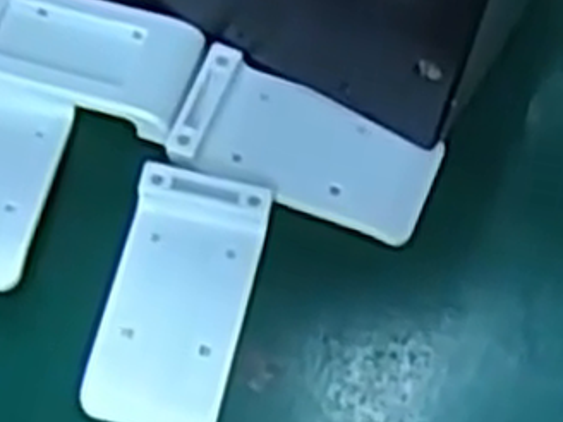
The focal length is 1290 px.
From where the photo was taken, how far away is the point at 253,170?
27.8 centimetres

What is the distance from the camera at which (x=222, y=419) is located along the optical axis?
0.255 metres

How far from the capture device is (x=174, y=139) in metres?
0.276

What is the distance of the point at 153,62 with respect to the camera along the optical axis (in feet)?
0.930

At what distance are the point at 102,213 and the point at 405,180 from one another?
0.065m

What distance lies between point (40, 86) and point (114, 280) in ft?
0.153

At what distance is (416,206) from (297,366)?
1.69 inches

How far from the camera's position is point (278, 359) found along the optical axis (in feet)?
0.864

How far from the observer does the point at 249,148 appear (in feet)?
0.919

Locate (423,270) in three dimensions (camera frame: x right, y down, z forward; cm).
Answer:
(3.0, 1.2, 27.2)

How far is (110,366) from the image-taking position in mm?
258

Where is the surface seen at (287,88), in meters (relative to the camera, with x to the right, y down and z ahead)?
(0.001, -0.027, 0.286)

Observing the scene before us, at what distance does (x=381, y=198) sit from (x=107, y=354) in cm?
6.7

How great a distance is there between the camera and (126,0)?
28.9 centimetres

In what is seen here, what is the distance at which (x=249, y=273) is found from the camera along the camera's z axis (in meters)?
0.268

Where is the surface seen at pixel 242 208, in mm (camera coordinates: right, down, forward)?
(-8, -1, 271)

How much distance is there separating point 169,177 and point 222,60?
0.100 feet

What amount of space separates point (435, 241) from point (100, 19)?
0.088 metres
